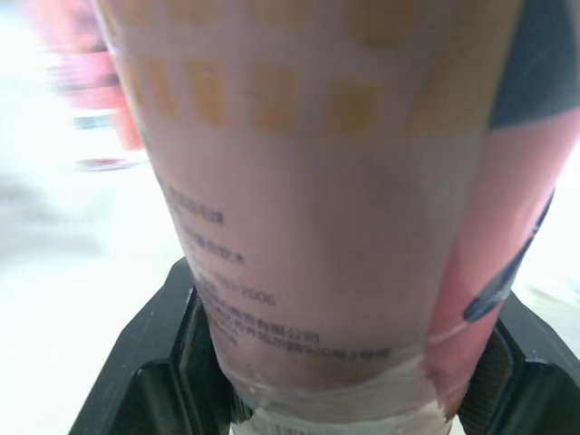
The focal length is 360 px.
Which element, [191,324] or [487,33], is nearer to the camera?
[487,33]

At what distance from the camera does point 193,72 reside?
0.043 meters

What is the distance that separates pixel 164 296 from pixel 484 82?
61mm

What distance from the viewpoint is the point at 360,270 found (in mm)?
51

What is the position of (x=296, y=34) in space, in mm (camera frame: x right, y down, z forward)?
(1, -19, 38)

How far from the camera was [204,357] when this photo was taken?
61 mm

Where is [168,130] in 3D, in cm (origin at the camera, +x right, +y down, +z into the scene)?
(-1.7, -1.2, 5.0)

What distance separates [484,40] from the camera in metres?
0.038

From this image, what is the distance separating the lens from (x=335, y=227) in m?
0.048

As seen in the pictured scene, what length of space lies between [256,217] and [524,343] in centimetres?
5.0

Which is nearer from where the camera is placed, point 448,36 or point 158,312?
point 448,36

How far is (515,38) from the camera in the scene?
3.9cm

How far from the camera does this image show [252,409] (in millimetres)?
62

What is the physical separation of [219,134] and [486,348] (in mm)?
58

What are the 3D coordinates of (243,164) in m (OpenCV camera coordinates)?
(-0.006, -0.007, 0.047)

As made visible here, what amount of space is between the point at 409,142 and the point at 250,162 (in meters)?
0.020

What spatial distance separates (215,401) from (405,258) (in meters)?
0.042

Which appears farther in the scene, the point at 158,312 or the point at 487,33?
the point at 158,312

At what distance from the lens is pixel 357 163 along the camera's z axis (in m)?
0.044

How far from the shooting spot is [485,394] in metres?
0.062
